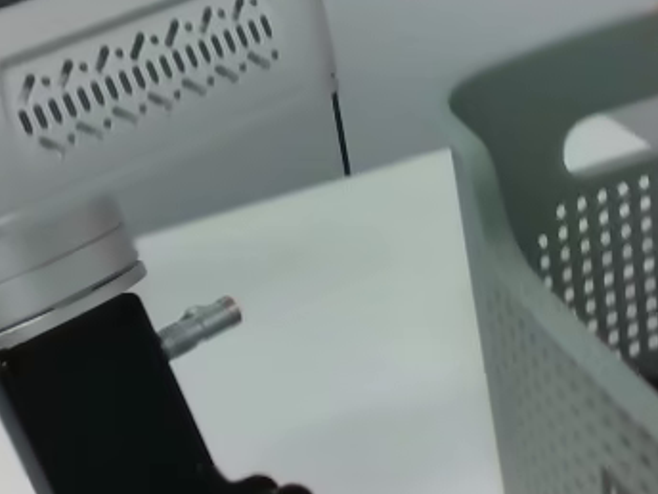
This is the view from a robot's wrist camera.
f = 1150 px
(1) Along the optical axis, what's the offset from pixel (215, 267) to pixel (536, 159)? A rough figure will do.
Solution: about -10 inches
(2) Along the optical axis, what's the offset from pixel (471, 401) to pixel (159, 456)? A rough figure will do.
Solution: about -10 inches
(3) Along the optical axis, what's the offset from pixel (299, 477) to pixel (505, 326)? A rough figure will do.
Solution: about -5 inches
